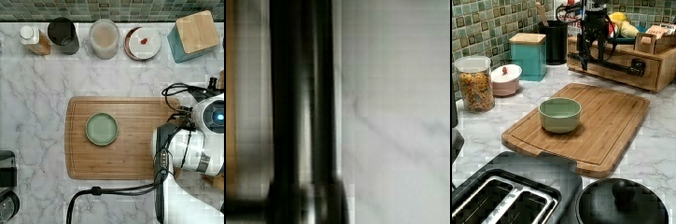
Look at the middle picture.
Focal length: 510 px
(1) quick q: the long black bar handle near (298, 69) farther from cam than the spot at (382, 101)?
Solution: no
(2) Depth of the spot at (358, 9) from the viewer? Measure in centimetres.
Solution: roughly 25.5 centimetres
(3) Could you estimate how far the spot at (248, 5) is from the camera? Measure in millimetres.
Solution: roughly 255 millimetres
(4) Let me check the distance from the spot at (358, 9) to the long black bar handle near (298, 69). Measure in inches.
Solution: roughly 3.8 inches
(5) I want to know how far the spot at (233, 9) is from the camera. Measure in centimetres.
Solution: roughly 25.4 centimetres
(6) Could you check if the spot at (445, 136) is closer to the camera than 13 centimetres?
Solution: no
